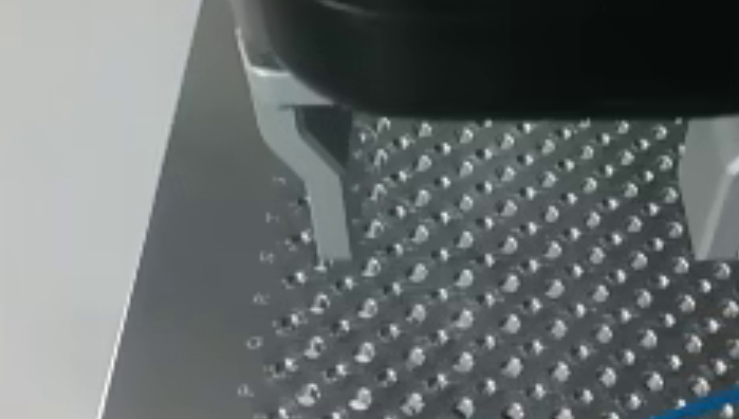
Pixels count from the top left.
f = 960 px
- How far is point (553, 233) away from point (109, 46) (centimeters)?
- 22.8 cm
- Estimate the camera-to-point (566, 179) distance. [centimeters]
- 45.4 cm
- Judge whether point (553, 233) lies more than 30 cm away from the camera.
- Yes
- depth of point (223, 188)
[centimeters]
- 42.8 cm
